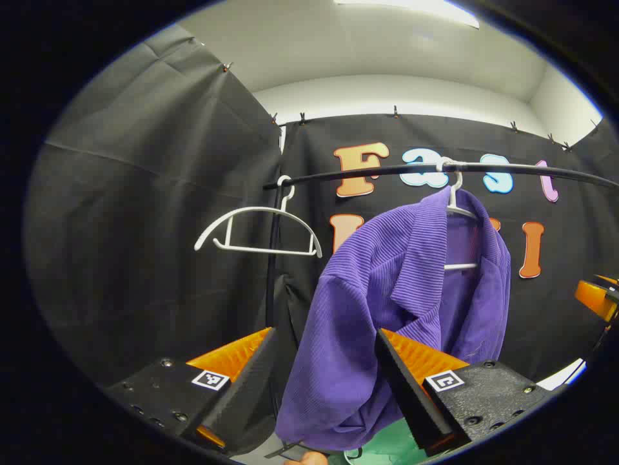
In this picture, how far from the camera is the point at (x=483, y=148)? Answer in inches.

27.4

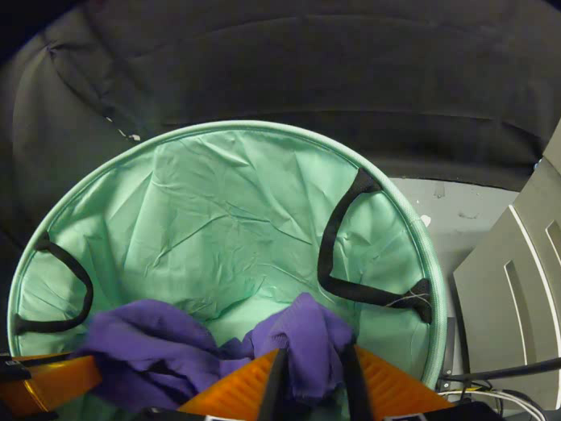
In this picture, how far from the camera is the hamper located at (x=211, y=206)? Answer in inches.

14.8

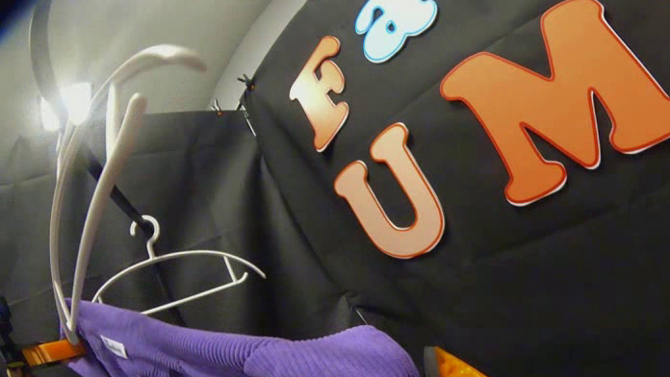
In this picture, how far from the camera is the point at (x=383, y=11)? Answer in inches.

26.2

